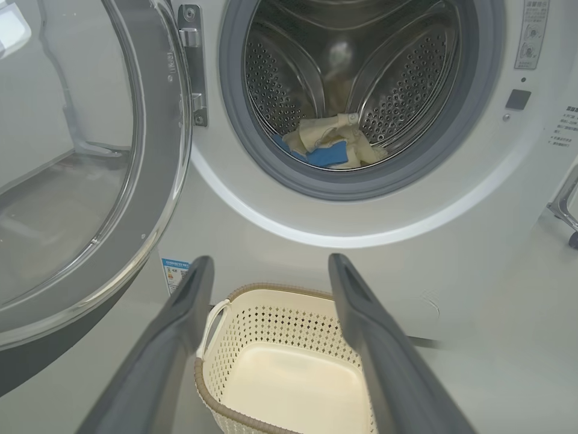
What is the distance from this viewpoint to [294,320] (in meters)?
0.513

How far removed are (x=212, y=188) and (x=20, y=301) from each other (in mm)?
280

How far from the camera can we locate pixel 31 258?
0.650ft

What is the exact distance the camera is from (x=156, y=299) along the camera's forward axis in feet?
1.955

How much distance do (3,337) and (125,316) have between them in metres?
0.492

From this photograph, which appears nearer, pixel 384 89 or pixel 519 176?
pixel 519 176

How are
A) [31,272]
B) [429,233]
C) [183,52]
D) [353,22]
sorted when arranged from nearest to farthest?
1. [31,272]
2. [183,52]
3. [429,233]
4. [353,22]

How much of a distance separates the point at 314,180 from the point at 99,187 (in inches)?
11.01

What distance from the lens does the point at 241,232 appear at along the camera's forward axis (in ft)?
1.547

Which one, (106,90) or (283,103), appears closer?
(106,90)

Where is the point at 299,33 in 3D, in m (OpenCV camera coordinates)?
(0.023, -0.397, 0.646)

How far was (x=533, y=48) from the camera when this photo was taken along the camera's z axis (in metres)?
0.332

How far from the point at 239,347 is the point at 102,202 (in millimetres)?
357

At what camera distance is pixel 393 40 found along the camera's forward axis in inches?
24.88

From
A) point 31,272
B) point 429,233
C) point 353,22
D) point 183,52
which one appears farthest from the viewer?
point 353,22

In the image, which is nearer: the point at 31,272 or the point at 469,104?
the point at 31,272

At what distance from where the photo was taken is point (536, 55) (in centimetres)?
33.5

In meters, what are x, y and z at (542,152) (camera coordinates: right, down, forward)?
(0.309, -0.079, 0.372)

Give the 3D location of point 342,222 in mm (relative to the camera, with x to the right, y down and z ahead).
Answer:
(84, 8, 467)

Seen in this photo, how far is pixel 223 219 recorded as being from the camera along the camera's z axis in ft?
1.513

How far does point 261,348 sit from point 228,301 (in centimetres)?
14.2

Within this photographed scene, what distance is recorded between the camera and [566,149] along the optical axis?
0.368 m

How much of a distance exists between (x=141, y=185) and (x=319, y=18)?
55.1cm
